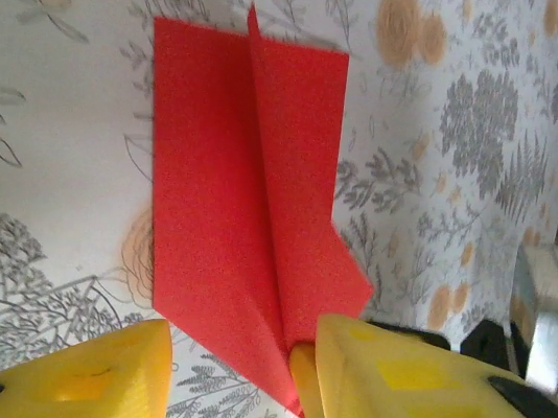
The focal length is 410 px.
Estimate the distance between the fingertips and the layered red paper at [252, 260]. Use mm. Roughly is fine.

Roughly 78mm

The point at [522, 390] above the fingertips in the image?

No

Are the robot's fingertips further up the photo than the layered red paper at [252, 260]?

No

